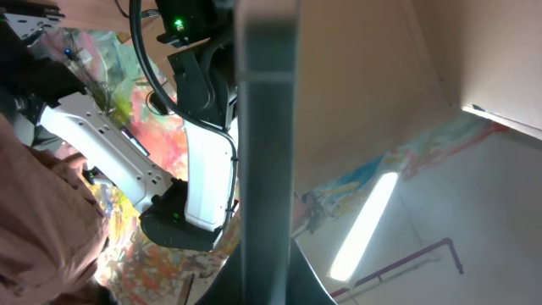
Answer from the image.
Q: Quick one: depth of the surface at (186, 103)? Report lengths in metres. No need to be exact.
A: 0.27 metres.
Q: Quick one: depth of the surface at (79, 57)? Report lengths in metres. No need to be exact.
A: 2.33 metres.
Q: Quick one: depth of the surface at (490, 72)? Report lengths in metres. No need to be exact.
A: 0.68 metres.
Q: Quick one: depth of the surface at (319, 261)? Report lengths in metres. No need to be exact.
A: 2.73 metres.
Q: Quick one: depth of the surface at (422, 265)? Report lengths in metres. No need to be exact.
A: 2.25 metres.
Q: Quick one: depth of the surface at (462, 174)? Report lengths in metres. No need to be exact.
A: 2.50 metres.
